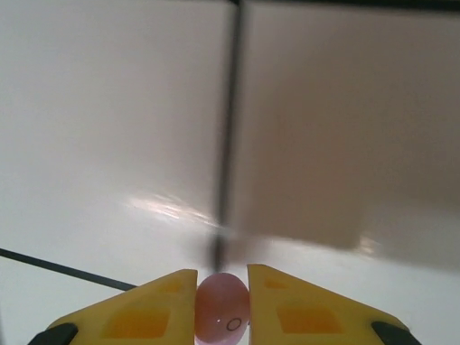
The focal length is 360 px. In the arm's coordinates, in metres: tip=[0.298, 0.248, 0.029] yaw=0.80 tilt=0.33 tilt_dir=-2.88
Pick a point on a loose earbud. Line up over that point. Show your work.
Loose earbud: pixel (222, 312)
Where the gripper would land: (222, 285)
Gap right in the picture ≈ 0.001 m
Gap up in the picture ≈ -0.005 m
Picture right, in the arm's axes = (cos(yaw), sin(yaw)) = (cos(0.80), sin(0.80)) = (0.697, 0.717)
Picture up, in the arm's axes = (-sin(yaw), cos(yaw)) = (-0.717, 0.697)
Move = gap right × picture right + gap up × picture up = 0.001 × (0.697, 0.717) + (-0.005) × (-0.717, 0.697) = (0.004, -0.003) m
New position = tip + move = (0.298, 0.248) + (0.004, -0.003) = (0.302, 0.245) m
Length of the move = √(0.004² + (-0.003)²) = 0.005 m
Lined up before the move (within 0.02 m)? 0.005 < 0.02, so yes
